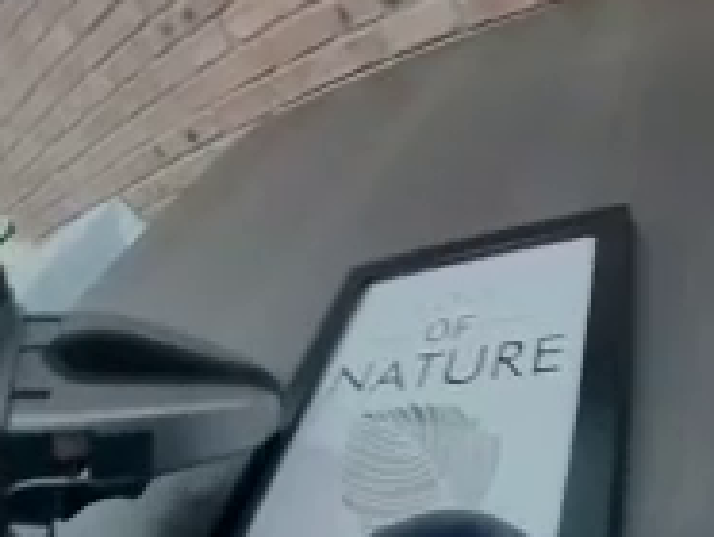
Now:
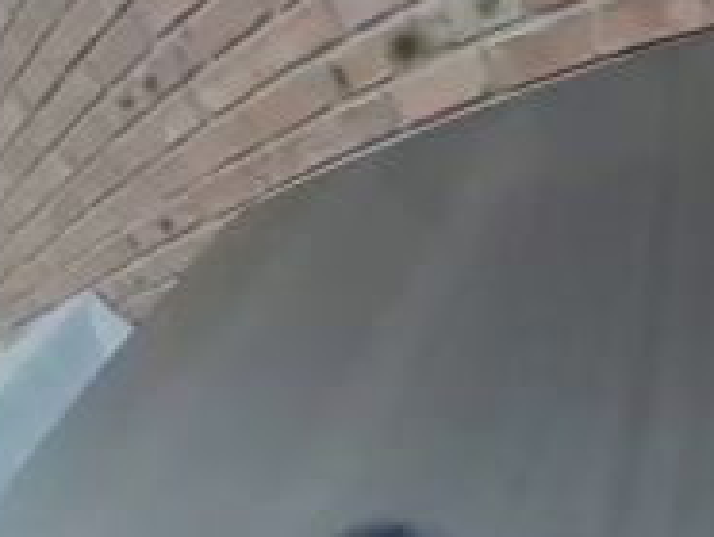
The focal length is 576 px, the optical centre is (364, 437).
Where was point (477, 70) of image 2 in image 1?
[448, 12]
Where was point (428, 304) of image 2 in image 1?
[387, 149]
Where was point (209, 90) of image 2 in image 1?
[237, 21]
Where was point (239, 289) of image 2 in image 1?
[258, 165]
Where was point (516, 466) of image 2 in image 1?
[420, 200]
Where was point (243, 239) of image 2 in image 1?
[260, 139]
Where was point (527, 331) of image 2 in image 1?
[441, 150]
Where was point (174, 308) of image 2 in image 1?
[204, 186]
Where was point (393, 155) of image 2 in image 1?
[380, 75]
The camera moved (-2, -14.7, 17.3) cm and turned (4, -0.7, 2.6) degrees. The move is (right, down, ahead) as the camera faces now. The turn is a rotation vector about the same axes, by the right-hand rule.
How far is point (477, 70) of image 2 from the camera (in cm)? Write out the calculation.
Same point in image 1: (448, 12)
Lens distortion: too large to triangulate
Estimated depth ≈ 51.5 cm
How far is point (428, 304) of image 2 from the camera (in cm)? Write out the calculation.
Same point in image 1: (387, 149)
Lens distortion: too large to triangulate
Estimated depth ≈ 32.5 cm
